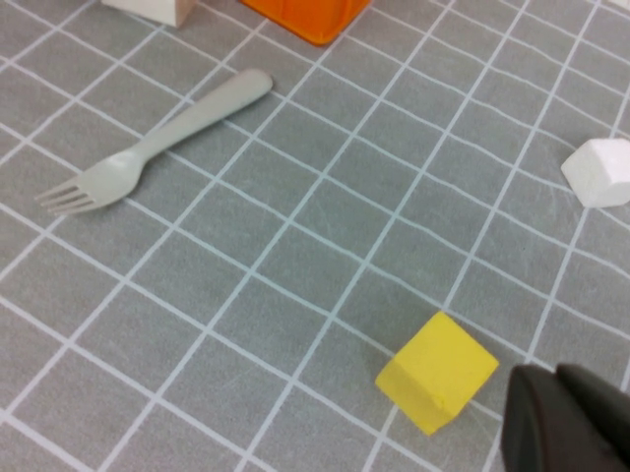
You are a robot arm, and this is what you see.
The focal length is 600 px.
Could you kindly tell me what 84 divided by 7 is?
84 divided by 7 is 12.
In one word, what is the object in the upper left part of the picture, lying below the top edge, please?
Fork
What's the z-distance of pixel (90,377) from the camera? (Unit: centimetres) Number only.
25.6
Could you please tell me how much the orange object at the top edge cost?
I'm sorry, but I can't tell its price from a photo.
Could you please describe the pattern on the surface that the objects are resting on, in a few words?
Pale grid lines on grey
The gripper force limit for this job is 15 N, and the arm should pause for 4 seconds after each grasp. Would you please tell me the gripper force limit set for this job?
The gripper force limit is 15 N.
